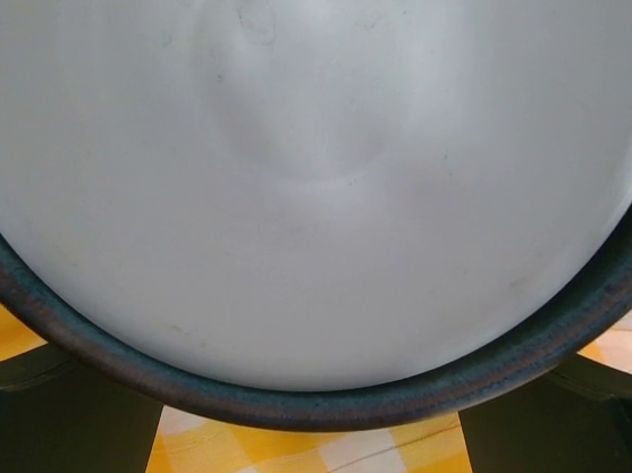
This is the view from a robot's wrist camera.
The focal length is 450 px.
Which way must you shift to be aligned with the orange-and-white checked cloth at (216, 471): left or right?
For the orange-and-white checked cloth, it's left.
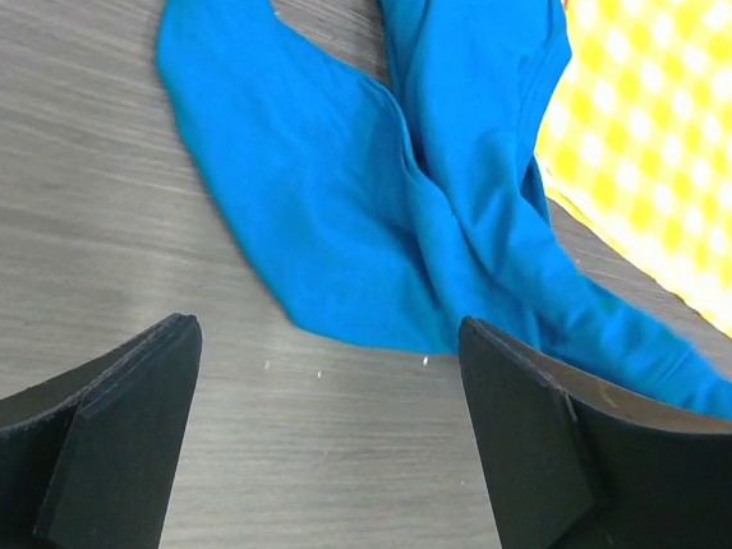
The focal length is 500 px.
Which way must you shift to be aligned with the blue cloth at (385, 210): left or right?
For the blue cloth at (385, 210), it's right.
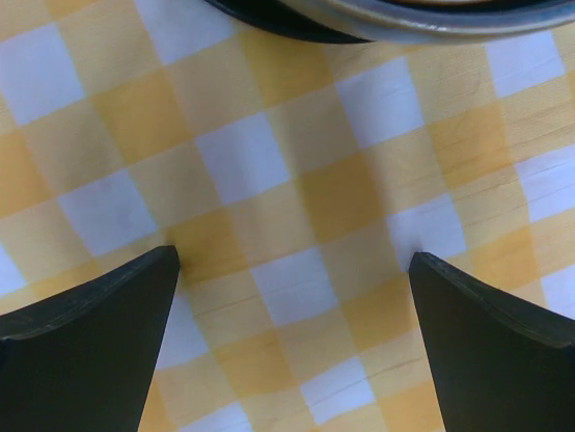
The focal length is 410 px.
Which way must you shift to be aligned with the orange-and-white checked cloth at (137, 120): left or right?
For the orange-and-white checked cloth, it's left.
